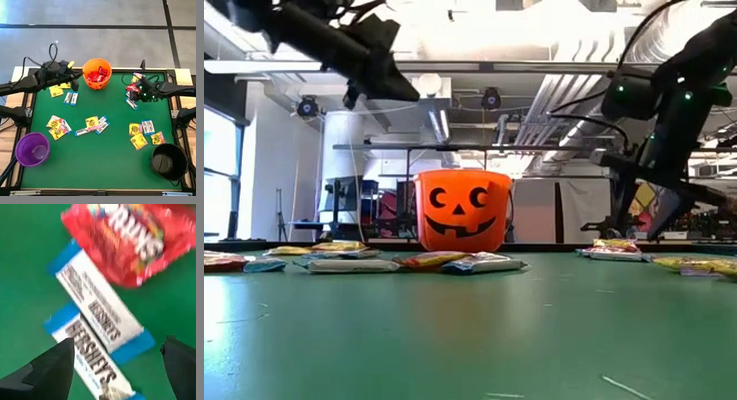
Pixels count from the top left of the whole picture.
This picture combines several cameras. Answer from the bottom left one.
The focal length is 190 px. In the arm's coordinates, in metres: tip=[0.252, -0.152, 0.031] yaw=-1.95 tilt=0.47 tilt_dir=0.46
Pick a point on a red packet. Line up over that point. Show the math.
Red packet: pixel (138, 237)
Going straight down, the gripper lands at: (131, 336)
Gap right in the image ≈ 0.004 m
Gap up in the image ≈ 0.066 m
Image right, in the arm's axes = (cos(yaw), sin(yaw)) = (cos(-1.95), sin(-1.95)) = (-0.370, -0.929)
Image up, in the arm's axes = (-sin(yaw), cos(yaw)) = (0.929, -0.370)
Move = gap right · image right + gap up · image up = 0.004 · (-0.370, -0.929) + 0.066 · (0.929, -0.370) = (0.060, -0.028) m
New position = tip + move = (0.252, -0.152) + (0.060, -0.028) = (0.312, -0.180) m
Length of the move = √(0.060² + (-0.028)²) = 0.066 m
Lined up already (within 0.02 m)? 0.066 ≥ 0.02, so no
